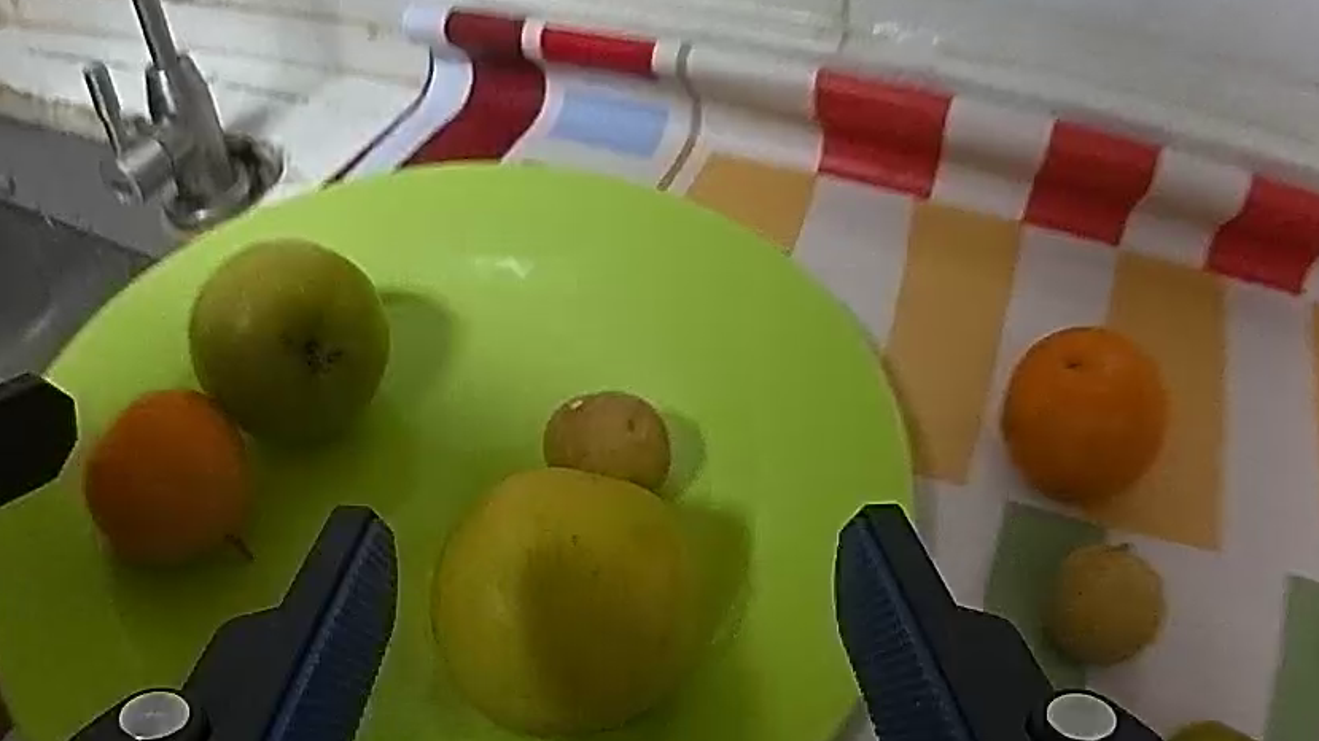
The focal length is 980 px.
Based on the photo, is the large yellow-green fruit at [570, 600] too wide to grip with fingers that open to 23 mm? Answer in JSON.
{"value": true}
With the wrist camera held in place, toward which side should the green apple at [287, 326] be moved to centre it horizontally in the image? Answer in JSON.
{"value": "right"}
How should the green apple at [287, 326] be displaced, using the camera's left/right, up/down and forward/back directions, so that it sits where the green plate at [525, 283] is? In mm, please. Use signs: + is right and up and forward. Answer in JSON.
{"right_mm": 49, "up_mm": 9, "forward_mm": 61}
The large yellow-green fruit at [570, 600] is the target. Does the green plate at [525, 283] need to go farther from the camera or closer to it to reach it? Answer with one word. Answer in JSON.
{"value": "closer"}
Taking the larger orange at [1082, 414] as the fixed target, in which direction, right or left, must the green apple travel within the frame? Answer in JSON.
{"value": "right"}
